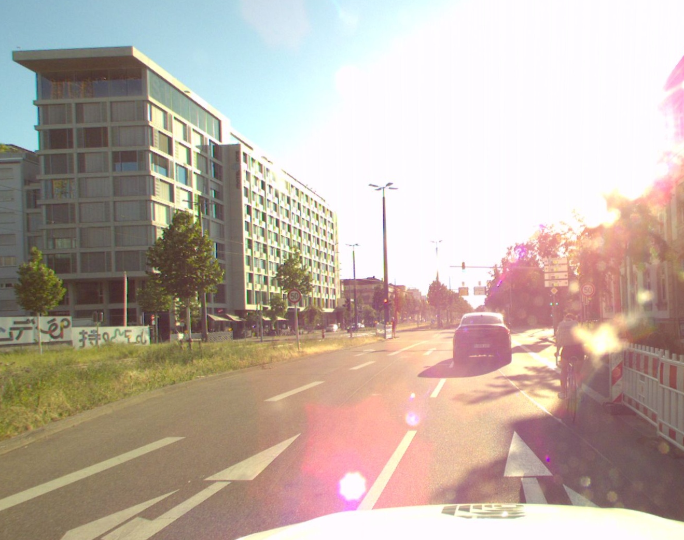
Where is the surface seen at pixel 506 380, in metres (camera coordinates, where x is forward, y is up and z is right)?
(11.34, -2.60, 3.94)

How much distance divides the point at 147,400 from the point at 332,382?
3912 mm

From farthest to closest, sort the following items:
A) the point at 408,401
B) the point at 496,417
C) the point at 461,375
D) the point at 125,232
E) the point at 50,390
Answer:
the point at 125,232 → the point at 461,375 → the point at 50,390 → the point at 408,401 → the point at 496,417

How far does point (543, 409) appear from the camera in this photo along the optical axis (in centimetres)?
755

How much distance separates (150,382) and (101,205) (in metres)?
64.4

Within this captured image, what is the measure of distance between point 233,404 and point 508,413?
16.7 feet

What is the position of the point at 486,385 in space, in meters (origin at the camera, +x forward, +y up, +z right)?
(10.78, -2.57, 3.26)

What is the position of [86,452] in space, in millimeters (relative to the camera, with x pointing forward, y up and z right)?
(6825, -2180, -2872)

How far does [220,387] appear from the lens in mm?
12780

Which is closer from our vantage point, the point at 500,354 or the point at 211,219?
the point at 500,354

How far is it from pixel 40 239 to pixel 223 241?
22243mm

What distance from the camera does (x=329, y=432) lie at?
694 centimetres

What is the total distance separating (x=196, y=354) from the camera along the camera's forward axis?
19.1 meters

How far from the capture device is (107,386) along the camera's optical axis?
1257 centimetres

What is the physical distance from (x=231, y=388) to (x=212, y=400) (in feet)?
5.90

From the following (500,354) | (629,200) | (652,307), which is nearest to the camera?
(500,354)

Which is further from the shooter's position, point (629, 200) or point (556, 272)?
point (556, 272)

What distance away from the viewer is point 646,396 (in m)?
5.79

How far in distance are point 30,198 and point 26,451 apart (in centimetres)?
8266

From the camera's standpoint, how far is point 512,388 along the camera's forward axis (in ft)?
32.9

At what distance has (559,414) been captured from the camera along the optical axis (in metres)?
7.05

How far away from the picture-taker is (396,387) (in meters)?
11.2

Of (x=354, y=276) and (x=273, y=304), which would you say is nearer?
(x=354, y=276)
